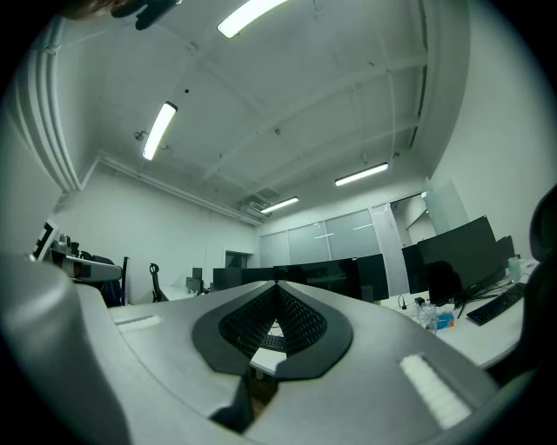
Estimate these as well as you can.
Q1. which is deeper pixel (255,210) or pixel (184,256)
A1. pixel (255,210)

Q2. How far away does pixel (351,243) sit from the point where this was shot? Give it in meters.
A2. 2.87 metres

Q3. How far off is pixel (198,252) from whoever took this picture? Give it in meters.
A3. 2.93 metres

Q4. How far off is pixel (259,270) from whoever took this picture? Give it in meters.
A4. 1.56 metres

